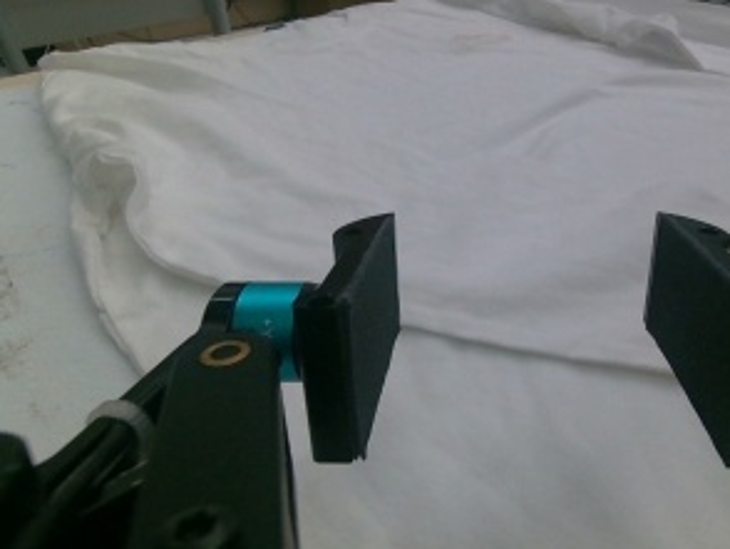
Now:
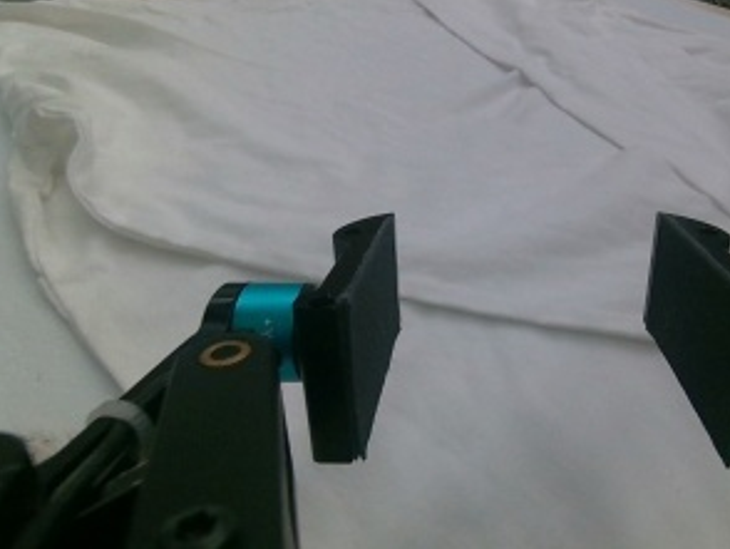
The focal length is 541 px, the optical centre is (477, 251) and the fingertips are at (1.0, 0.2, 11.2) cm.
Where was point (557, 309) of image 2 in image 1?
[585, 344]
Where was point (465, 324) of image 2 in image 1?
[498, 358]
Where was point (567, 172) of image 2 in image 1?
[592, 208]
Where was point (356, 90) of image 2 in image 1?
[387, 130]
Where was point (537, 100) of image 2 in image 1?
[561, 138]
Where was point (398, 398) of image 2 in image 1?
[436, 432]
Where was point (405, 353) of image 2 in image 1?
[441, 385]
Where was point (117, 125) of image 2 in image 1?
[167, 167]
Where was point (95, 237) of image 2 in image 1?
[149, 274]
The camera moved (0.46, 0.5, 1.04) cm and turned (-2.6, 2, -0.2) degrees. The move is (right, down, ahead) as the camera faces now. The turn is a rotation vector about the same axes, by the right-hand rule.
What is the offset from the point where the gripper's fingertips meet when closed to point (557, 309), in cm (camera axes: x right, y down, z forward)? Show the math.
Same point in image 1: (585, 344)
Lens distortion: small
Without the rotation = (585, 344) rotated by (2.6, -2, 0.2) degrees = (565, 319)
Disparity in y = 319 − 309 = 10 px
Pixels from centre = 319 − 251 = 68 px
Depth = (focal length × move down − pixels from centre × move ahead) ÷ disparity = (541 × 0.5 − 68 × 1.04) ÷ 10 = (270.5 − 70.72) ÷ 10 = 199.78 ÷ 10 = 20.0 cm
Right of the camera = (x − centre x) × depth ÷ focal length = (557 − 477) × 20.0 ÷ 541 = 3.0 cm
Down from the camera = (y − centre y) × depth ÷ focal length = (309 − 251) × 20.0 ÷ 541 = 2.1 cm
From the fingertips = (right, down, depth) − fingertips = (3.0, 2.1, 20.0) − (1.0, 0.2, 11.2) = (2.0, 1.9, 8.8) cm
Between the fingers? no
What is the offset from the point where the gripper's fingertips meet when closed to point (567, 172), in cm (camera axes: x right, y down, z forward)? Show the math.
Same point in image 1: (592, 208)
Lens distortion: small
Without the rotation = (592, 208) rotated by (2.6, -2, 0.2) degrees = (573, 184)
Disparity in y = 184 − 172 = 12 px
Pixels from centre = 184 − 251 = -67 px
Depth = (focal length × move down − pixels from centre × move ahead) ÷ disparity = (541 × 0.5 − (-67) × 1.04) ÷ 12 = (270.5 − (-69.68)) ÷ 12 = 340.18 ÷ 12 = 28.3 cm
Right of the camera = (x − centre x) × depth ÷ focal length = (567 − 477) × 28.3 ÷ 541 = 4.7 cm
Down from the camera = (y − centre y) × depth ÷ focal length = (172 − 251) × 28.3 ÷ 541 = -4.1 cm
From the fingertips = (right, down, depth) − fingertips = (4.7, -4.1, 28.3) − (1.0, 0.2, 11.2) = (3.7, -4.3, 17.1) cm
Between the fingers? no
